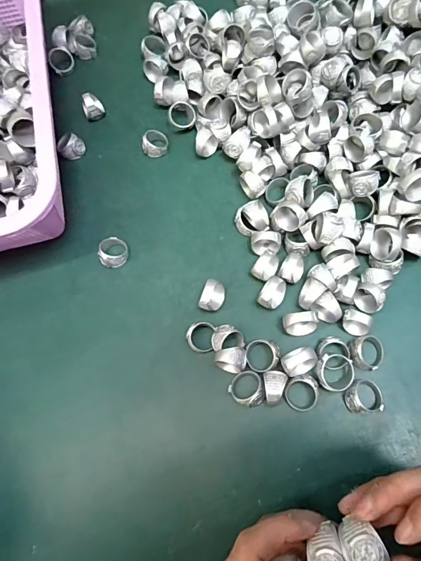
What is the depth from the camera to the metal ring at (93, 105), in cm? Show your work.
Edge pixels: (87, 92), (97, 120)
Physical size across the line of sight ≈ 3.0 cm
Size in the image = √((97 - 87)² + (120 - 92)²) = 30 px
Focal length ≈ 380 px
Depth = focal length × physical size / size in the image = 380 × 3.0 / 30 = 38.0 cm
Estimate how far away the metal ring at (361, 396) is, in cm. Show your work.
Edge pixels: (343, 397), (383, 397)
Physical size across the line of sight ≈ 3.0 cm
Size in the image = 383 - 343 = 40 px
Depth = focal length × physical size / size in the image = 380 × 3.0 / 40 = 28.5 cm
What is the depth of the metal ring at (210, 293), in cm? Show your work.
Edge pixels: (218, 281), (207, 311)
Physical size across the line of sight ≈ 2.6 cm
Size in the image = √((218 - 207)² + (311 - 281)²) = 32 px
Depth = focal length × physical size / size in the image = 380 × 2.6 / 32 = 30.9 cm
